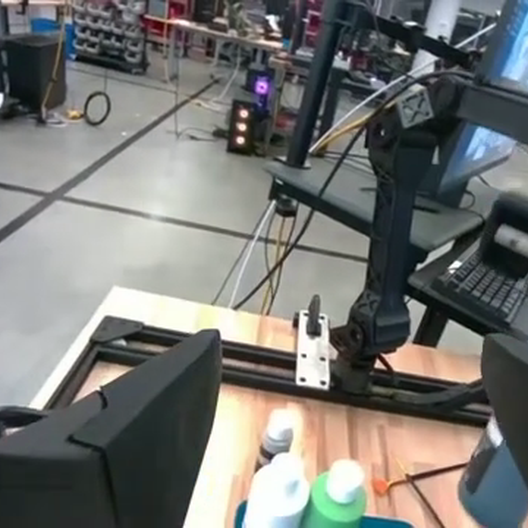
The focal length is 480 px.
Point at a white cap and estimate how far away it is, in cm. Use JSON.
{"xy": [346, 475], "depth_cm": 39.4}
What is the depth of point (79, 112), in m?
4.050
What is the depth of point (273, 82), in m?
4.261
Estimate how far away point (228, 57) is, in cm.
581.8
